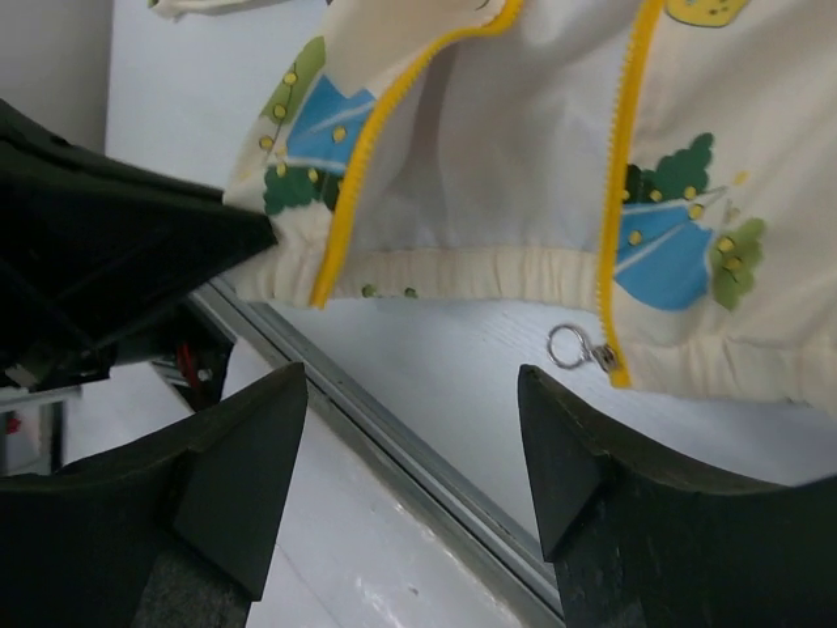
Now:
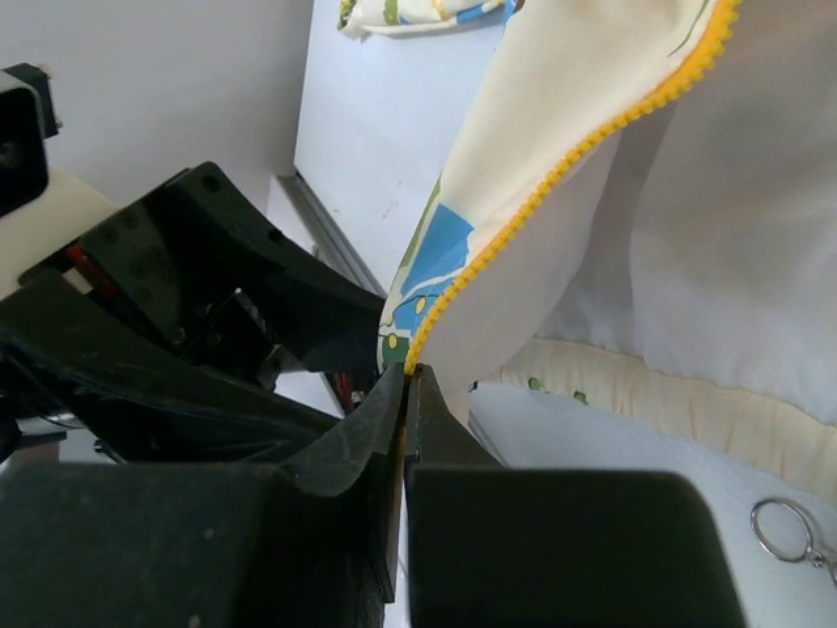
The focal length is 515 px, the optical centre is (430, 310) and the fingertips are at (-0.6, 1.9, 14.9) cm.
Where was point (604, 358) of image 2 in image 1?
[428, 253]
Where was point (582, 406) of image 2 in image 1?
[414, 303]
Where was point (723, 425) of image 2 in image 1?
[518, 275]
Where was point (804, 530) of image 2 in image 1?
[579, 340]
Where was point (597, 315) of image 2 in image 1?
[418, 221]
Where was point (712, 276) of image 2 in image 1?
[499, 165]
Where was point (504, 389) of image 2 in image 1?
[340, 303]
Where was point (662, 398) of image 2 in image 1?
[473, 269]
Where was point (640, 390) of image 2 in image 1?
[457, 270]
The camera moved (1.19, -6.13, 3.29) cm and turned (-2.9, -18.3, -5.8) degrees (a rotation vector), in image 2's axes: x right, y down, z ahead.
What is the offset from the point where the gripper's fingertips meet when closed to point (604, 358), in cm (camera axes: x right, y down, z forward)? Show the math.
Same point in image 1: (428, 253)
Lens distortion: small
With the camera's turn undone = (428, 253) rotated by (2.9, 18.3, 5.8) degrees = (606, 231)
Shift in y = 231 − 358 = -127 px
Pixels from centre = 231 − 310 = -79 px
Depth = (focal length × move down − pixels from centre × move ahead) / shift = (515 × (-6.13) − (-79) × 3.29) / (-127) = (-3156.95 − (-259.91)) / (-127) = -2897.04 / (-127) = 22.8 cm
Right of the camera = (x − centre x) × depth / focal length = (604 − 430) × 22.8 / 515 = 7.7 cm
Down from the camera = (y − centre y) × depth / focal length = (358 − 310) × 22.8 / 515 = 2.1 cm
Offset = (right, down, depth) − fingertips = (7.7, 2.1, 22.8) − (-0.6, 1.9, 14.9) = (8.3, 0.2, 7.9) cm
Between the fingers? no
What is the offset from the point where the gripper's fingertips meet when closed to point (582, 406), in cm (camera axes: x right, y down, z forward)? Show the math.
Same point in image 1: (414, 303)
Lens distortion: small
With the camera's turn undone = (414, 303) rotated by (2.9, 18.3, 5.8) degrees = (585, 283)
Shift in y = 283 − 406 = -123 px
Pixels from centre = 283 − 310 = -27 px
Depth = (focal length × move down − pixels from centre × move ahead) / shift = (515 × (-6.13) − (-27) × 3.29) / (-123) = (-3156.95 − (-88.83)) / (-123) = -3068.12 / (-123) = 24.9 cm
Right of the camera = (x − centre x) × depth / focal length = (582 − 430) × 24.9 / 515 = 7.3 cm
Down from the camera = (y − centre y) × depth / focal length = (406 − 310) × 24.9 / 515 = 4.6 cm
Offset = (right, down, depth) − fingertips = (7.3, 4.6, 24.9) − (-0.6, 1.9, 14.9) = (7.9, 2.7, 10.0) cm
Between the fingers? no
